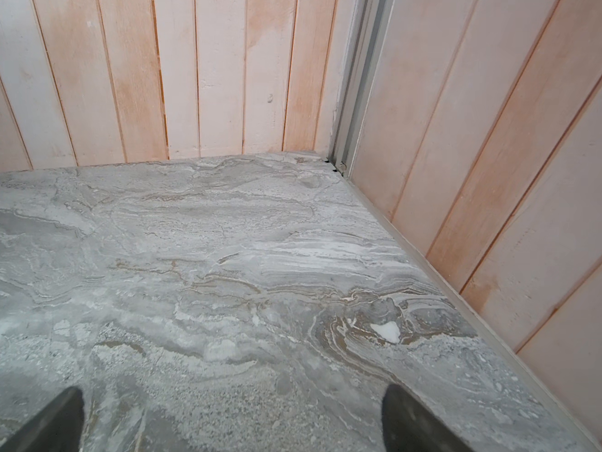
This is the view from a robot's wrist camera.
**Identify whichever of the spot at (275, 68) and the spot at (502, 361) lies farther from the camera.**
the spot at (275, 68)

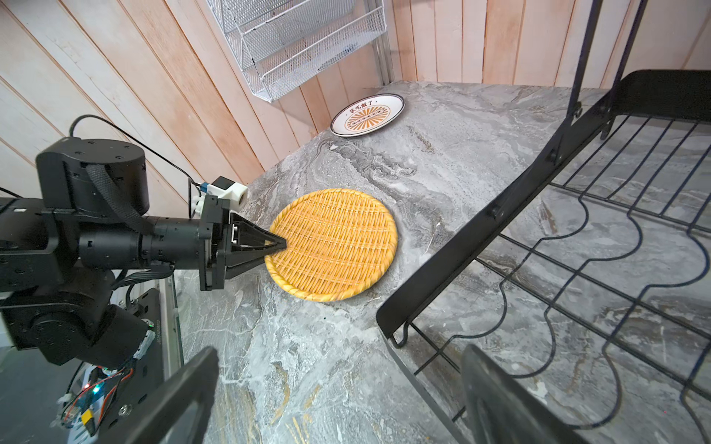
**Identify whichever of the spot at (393, 320) and the spot at (353, 121) lies farther from the camera.**
the spot at (353, 121)

